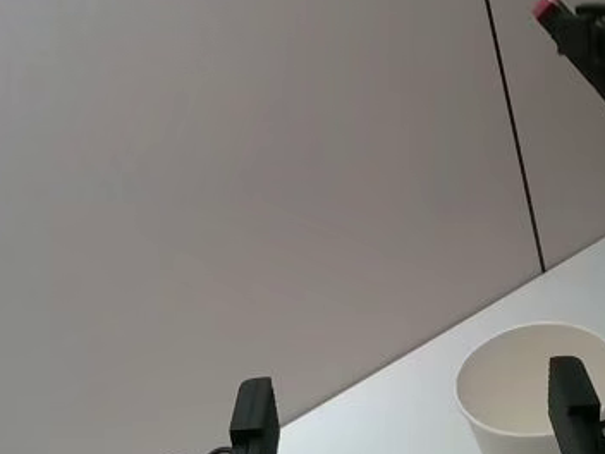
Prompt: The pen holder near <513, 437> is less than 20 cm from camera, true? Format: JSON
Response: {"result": false}

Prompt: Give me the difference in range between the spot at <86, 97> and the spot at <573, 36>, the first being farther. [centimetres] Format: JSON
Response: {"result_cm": 14.6}

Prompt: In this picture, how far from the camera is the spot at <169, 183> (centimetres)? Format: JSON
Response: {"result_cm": 47.3}

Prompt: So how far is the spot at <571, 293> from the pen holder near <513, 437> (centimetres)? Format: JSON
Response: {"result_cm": 30.1}

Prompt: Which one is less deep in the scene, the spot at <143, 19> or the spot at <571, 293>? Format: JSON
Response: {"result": "spot at <143, 19>"}

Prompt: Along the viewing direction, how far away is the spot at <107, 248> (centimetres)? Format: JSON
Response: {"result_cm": 47.1}

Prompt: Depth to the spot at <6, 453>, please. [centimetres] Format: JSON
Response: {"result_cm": 48.5}

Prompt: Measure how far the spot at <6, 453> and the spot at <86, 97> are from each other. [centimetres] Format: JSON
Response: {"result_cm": 24.2}

